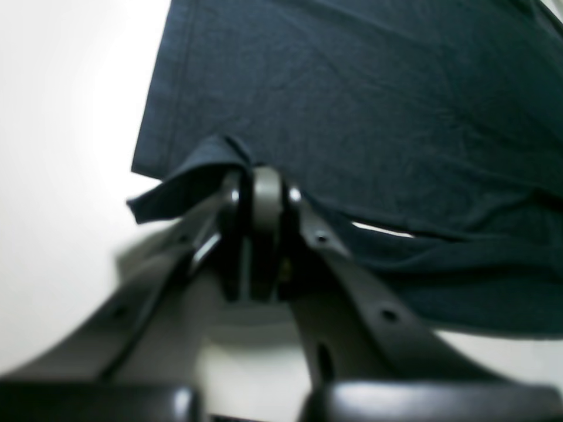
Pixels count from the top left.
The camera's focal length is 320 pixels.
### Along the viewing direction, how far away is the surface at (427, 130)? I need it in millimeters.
299mm.

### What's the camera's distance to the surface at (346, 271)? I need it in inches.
3in.

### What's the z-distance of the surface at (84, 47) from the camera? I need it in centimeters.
20cm.

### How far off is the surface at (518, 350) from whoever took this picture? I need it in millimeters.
241mm.

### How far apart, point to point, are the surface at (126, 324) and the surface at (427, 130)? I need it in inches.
12in.

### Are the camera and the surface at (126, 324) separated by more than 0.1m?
No.

